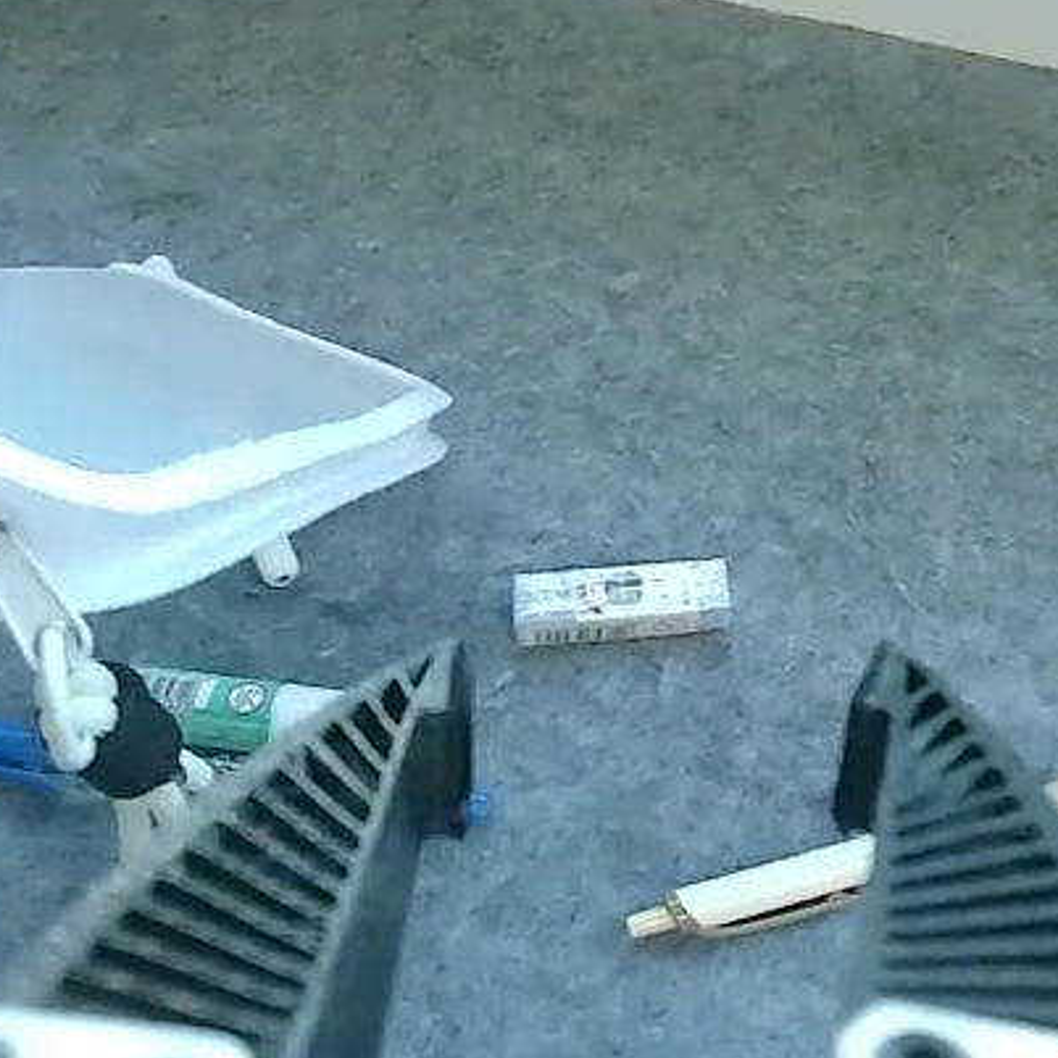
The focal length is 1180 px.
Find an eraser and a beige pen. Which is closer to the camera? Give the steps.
Eraser: at (625, 604), depth ~ 32.6 cm
Beige pen: at (780, 885), depth ~ 28.9 cm
Depths: 28.9 < 32.6
Answer: beige pen
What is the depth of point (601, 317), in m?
0.41
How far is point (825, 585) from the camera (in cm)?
34.4
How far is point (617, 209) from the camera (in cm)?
43.5
